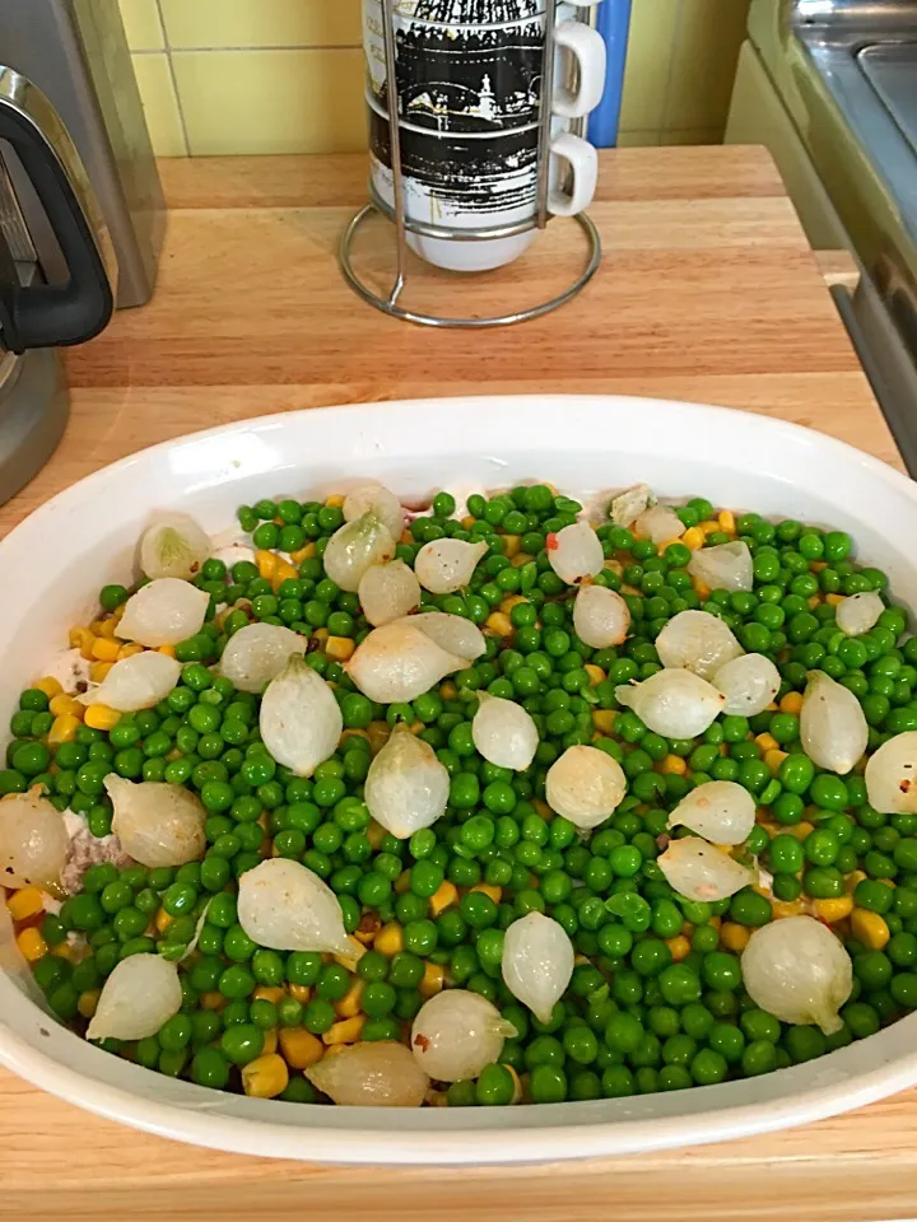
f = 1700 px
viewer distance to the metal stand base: 34.8 inches
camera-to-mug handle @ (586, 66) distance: 32.0 inches
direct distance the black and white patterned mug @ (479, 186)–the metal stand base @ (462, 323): 2.9 inches
